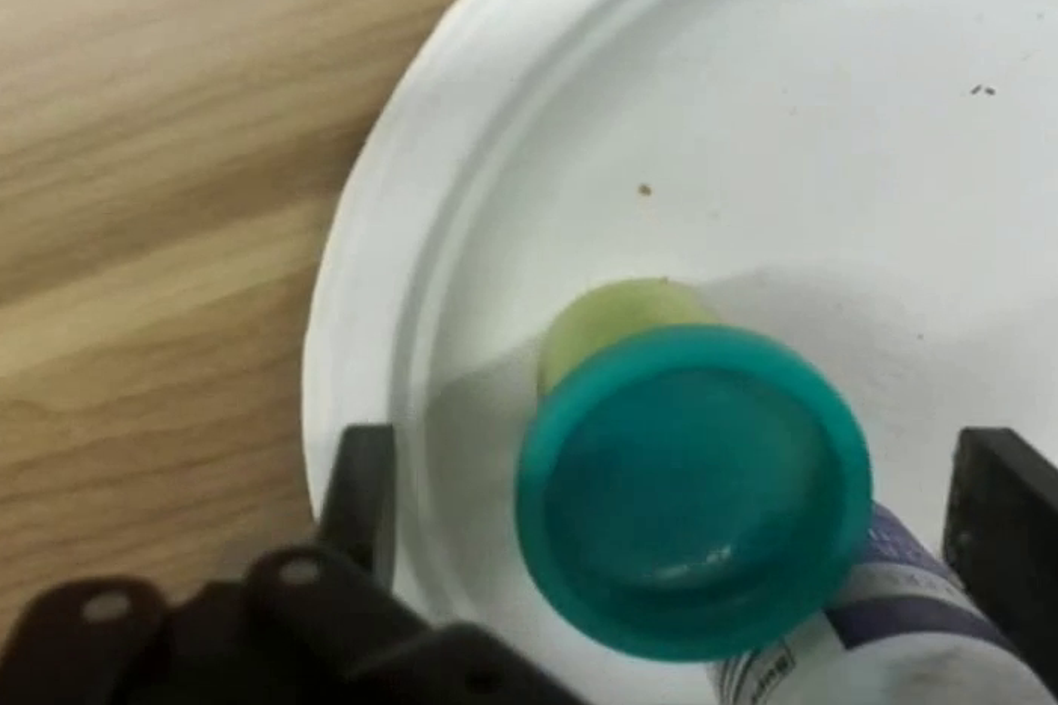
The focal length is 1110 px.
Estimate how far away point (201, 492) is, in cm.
21.3
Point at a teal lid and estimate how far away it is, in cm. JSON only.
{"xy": [690, 494], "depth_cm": 16.0}
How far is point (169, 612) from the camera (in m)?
0.111
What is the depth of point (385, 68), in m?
0.190
